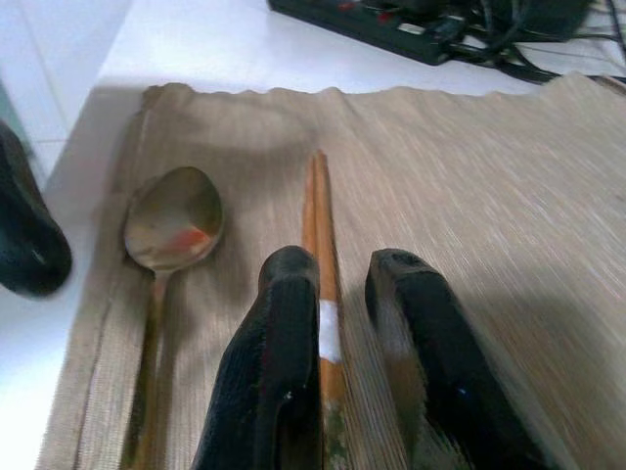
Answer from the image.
What's the distance to pixel column 526, row 296 from the camera position? Use cm. Answer in JSON.
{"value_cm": 14.9}
Ranking pixel column 575, row 227 and pixel column 157, row 258 by distance from the camera, which comes out farther? Answer in JSON.
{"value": "pixel column 575, row 227"}
Would pixel column 616, row 248 be more than 8cm from the camera in this shot? Answer in JSON.
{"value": true}
From where this photo was taken, how far away is pixel column 598, row 74? Use cm. Answer in JSON.
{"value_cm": 35.4}
Next: pixel column 202, row 227 or pixel column 197, row 55, which is closer to the camera? Answer in JSON.
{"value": "pixel column 202, row 227"}
Estimate the true distance between pixel column 526, row 296 and pixel column 598, row 74. Use cm. Answer in JSON.
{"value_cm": 31.8}
